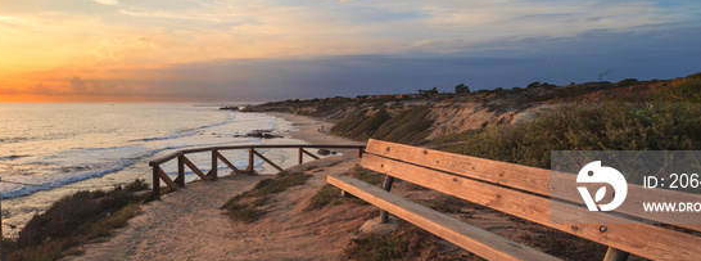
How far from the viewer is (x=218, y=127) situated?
5023cm

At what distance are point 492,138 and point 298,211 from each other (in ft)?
11.5

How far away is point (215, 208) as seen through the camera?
29.2 feet

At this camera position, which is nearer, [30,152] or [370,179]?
[370,179]

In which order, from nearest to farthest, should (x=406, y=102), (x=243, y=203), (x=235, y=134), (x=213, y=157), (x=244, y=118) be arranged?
1. (x=243, y=203)
2. (x=213, y=157)
3. (x=235, y=134)
4. (x=406, y=102)
5. (x=244, y=118)

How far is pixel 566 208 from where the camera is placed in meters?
3.12

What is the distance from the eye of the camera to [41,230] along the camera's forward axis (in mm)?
8631

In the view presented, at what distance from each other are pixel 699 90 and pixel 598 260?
1028cm

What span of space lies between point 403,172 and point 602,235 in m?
2.60

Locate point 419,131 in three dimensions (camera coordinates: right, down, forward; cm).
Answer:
(402, 8, 2382)

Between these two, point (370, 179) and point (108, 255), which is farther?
point (370, 179)

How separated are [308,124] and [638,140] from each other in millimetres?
48737

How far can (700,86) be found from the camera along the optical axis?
11114mm

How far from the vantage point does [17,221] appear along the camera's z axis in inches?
409

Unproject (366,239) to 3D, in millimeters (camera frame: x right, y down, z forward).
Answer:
(188, 1296, 4804)

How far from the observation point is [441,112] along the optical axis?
2493 centimetres

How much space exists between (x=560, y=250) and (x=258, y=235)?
406 cm

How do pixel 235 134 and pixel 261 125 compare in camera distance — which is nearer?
pixel 235 134

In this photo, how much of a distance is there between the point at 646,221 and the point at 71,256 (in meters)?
6.36

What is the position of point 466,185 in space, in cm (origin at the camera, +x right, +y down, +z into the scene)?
(117, 56, 409)

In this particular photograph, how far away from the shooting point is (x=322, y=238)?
539 centimetres

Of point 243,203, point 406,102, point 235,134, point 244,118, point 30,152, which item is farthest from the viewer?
point 244,118

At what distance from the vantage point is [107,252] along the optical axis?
18.3 ft
